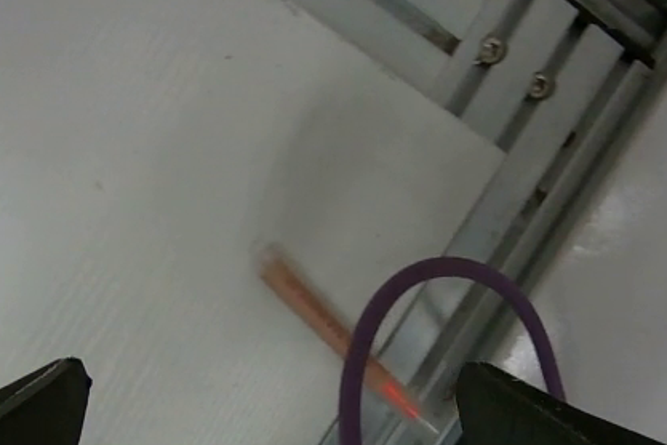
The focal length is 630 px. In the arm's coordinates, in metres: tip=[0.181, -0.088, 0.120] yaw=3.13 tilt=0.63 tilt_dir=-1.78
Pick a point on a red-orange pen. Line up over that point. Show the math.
Red-orange pen: at (322, 322)
Where the gripper would land: (231, 268)
Gap right in the picture ≈ 0.039 m
Gap up in the picture ≈ -0.025 m
Picture right, in the arm's axes = (cos(yaw), sin(yaw)) = (cos(3.13), sin(3.13)) = (-1.000, 0.012)
Picture up, in the arm's axes = (-sin(yaw), cos(yaw)) = (-0.012, -1.000)
Move = gap right × picture right + gap up × picture up = 0.039 × (-1.000, 0.012) + (-0.025) × (-0.012, -1.000) = (-0.039, 0.025) m
Goal = tip + move = (0.181, -0.088) + (-0.039, 0.025) = (0.142, -0.063) m
Distance to move = √((-0.039)² + 0.025²) = 0.046 m
Lined up before moving (within 0.02 m)? 0.046 ≥ 0.02, so no
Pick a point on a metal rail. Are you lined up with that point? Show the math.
Metal rail: at (514, 212)
Where the gripper would land: (231, 268)
Gap right in the picture ≈ 0.136 m
Gap up in the picture ≈ 0.019 m
Picture right, in the arm's axes = (cos(yaw), sin(yaw)) = (cos(3.13), sin(3.13)) = (-1.000, 0.012)
Picture up, in the arm's axes = (-sin(yaw), cos(yaw)) = (-0.012, -1.000)
Move = gap right × picture right + gap up × picture up = 0.136 × (-1.000, 0.012) + 0.019 × (-0.012, -1.000) = (-0.136, -0.017) m
Goal = tip + move = (0.181, -0.088) + (-0.136, -0.017) = (0.045, -0.105) m
Distance to move = √((-0.136)² + (-0.017)²) = 0.137 m
Lined up (within 0.02 m)? 0.137 ≥ 0.02, so no
